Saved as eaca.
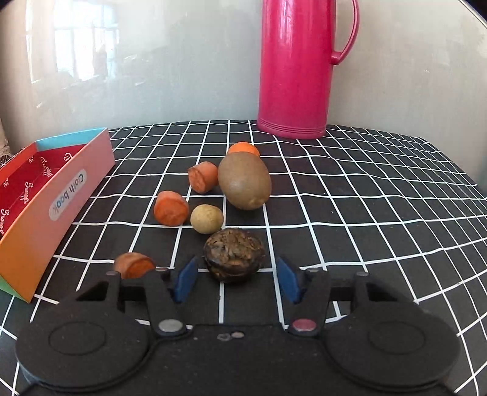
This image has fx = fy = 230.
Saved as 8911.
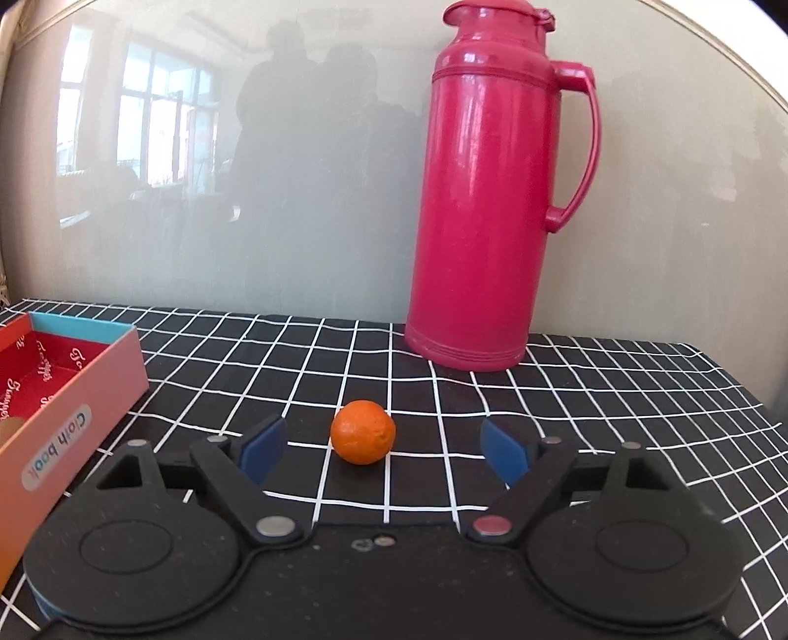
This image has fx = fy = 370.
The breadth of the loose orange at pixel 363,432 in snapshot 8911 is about 0.039 m.
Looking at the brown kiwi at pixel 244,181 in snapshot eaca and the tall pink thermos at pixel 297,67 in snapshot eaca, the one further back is the tall pink thermos.
